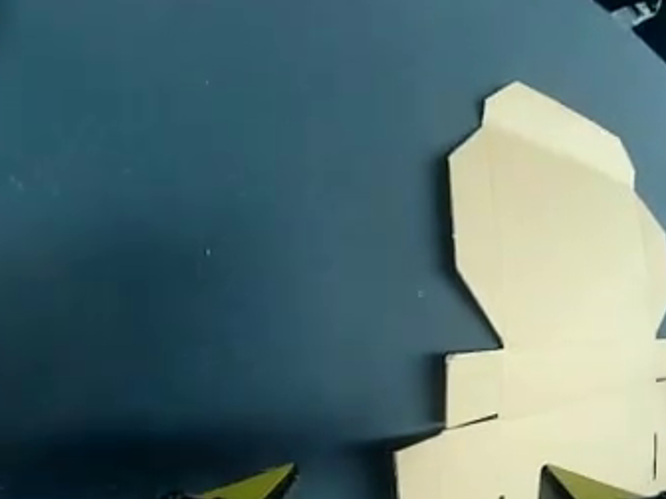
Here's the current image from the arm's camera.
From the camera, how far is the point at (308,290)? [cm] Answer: Approx. 18.3 cm
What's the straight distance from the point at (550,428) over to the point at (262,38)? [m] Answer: Approx. 0.282 m
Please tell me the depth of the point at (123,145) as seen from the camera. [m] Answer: Approx. 0.169 m
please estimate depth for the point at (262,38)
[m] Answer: Approx. 0.207 m
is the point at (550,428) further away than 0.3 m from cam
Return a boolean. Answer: False
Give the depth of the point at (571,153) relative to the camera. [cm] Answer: Approx. 27.8 cm
